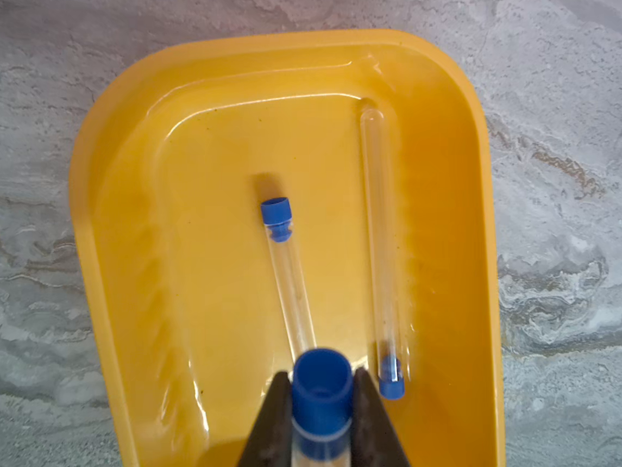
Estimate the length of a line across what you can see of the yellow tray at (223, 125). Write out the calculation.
Physical size ≈ 16.4 cm
Opposite edges: (85, 286), (494, 266)
Size in the image = √((494 - 85)² + (286 - 266)²) = 409 px
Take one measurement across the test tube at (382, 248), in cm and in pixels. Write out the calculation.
Physical size ≈ 16.1 cm
Opposite edges: (373, 108), (392, 399)
Size in the image = √((392 - 373)² + (399 - 108)²) = 292 px
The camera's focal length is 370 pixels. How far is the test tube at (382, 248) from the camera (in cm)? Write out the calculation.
Depth = focal length · physical size / size in the image = 370 · 16.1 / 292 = 20.4 cm
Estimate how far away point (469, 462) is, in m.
0.193
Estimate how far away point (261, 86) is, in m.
0.189
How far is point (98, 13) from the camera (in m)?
0.174
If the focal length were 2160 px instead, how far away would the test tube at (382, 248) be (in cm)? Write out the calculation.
Depth = focal length · physical size / size in the image = 2160 · 16.1 / 292 = 119.1 cm
